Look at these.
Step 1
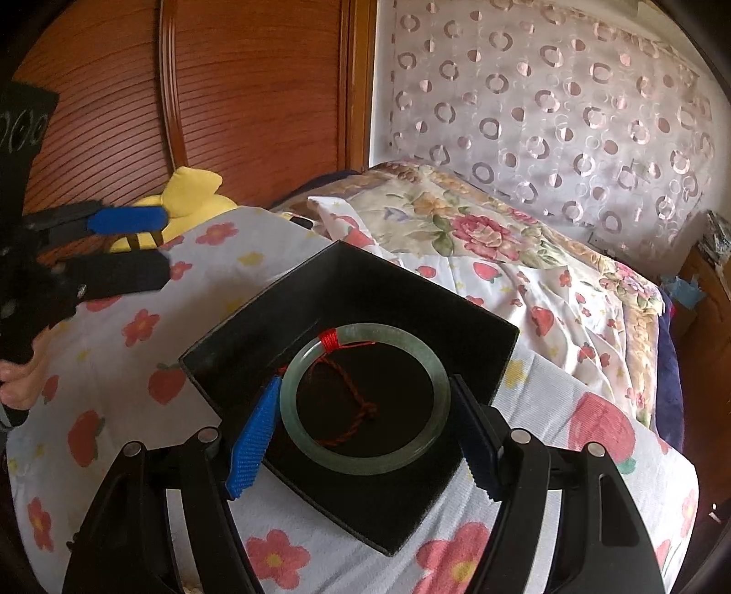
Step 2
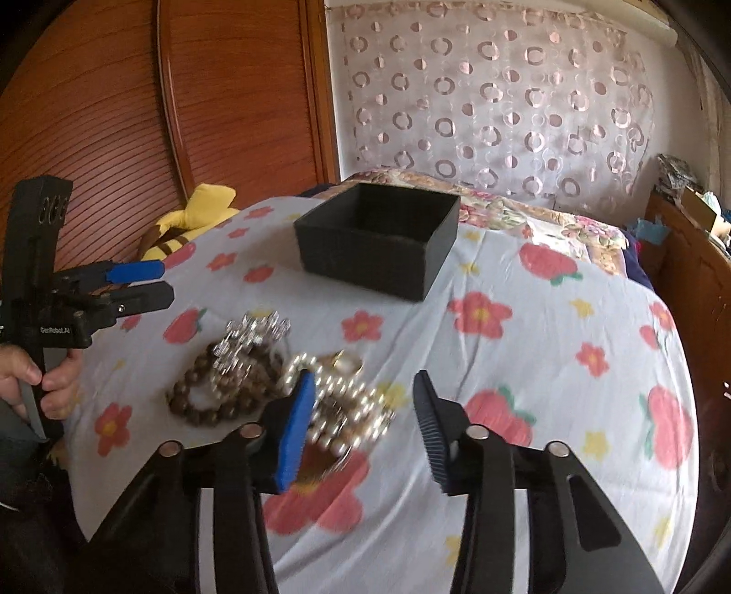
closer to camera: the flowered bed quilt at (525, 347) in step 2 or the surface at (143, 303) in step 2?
the surface at (143, 303) in step 2
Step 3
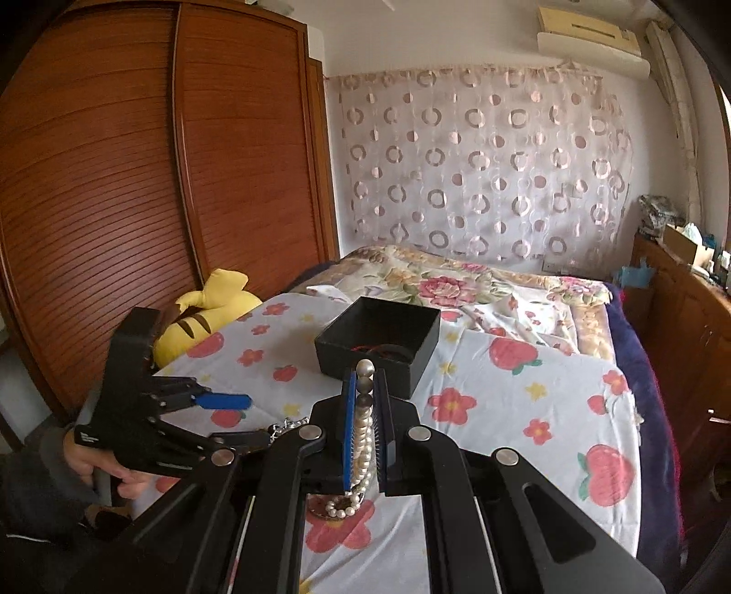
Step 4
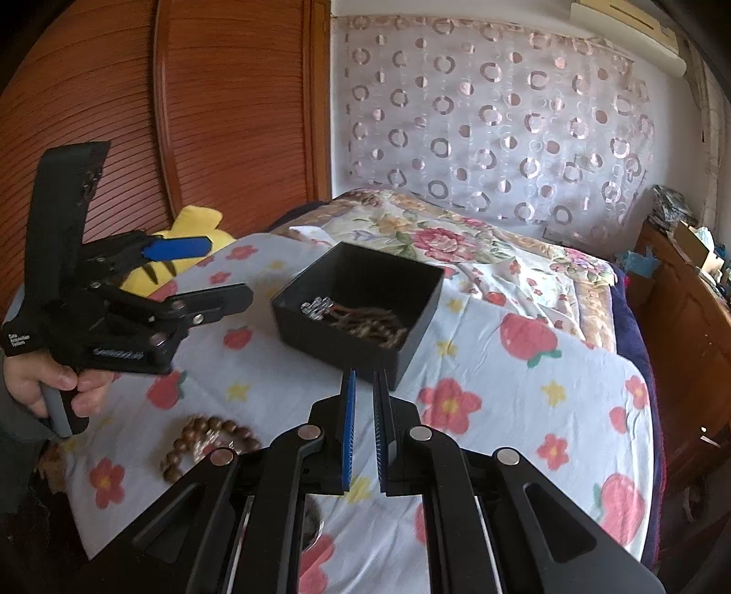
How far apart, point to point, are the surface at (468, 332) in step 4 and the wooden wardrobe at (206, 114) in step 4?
98.6 centimeters
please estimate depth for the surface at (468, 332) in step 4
29.4 centimeters
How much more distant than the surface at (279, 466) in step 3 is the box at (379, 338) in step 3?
37.1 centimeters
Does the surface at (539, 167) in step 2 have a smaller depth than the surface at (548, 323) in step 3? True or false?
false
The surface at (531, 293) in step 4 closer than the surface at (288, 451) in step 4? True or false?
false
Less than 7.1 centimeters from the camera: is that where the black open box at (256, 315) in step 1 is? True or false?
false
